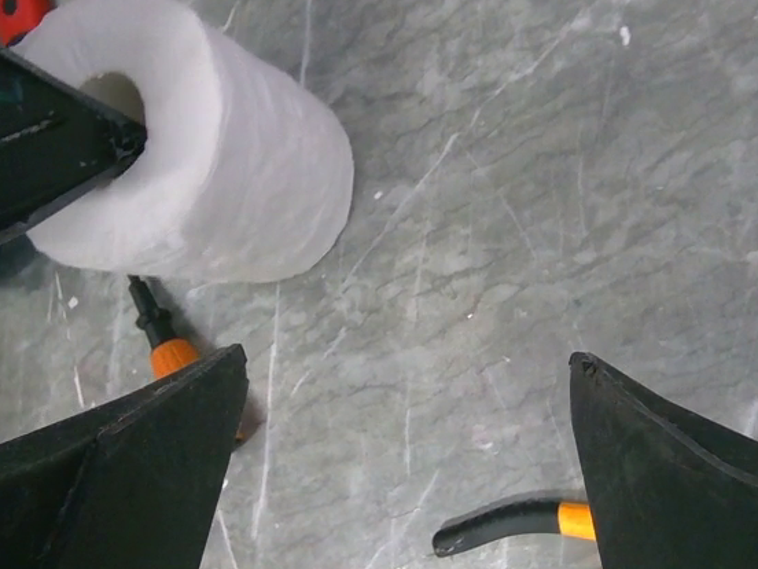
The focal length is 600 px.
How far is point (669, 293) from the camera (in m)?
0.24
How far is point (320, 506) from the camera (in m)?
0.29
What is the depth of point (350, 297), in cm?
29.1
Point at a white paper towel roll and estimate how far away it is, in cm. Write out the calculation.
Pixel: (227, 206)
Edges: (184, 6), (184, 276)
Span in the image = 276 - 6 = 270 px
Real span ≈ 9.4 cm
Depth = focal length × real span / span in the image = 600 × 9.4 / 270 = 20.9 cm
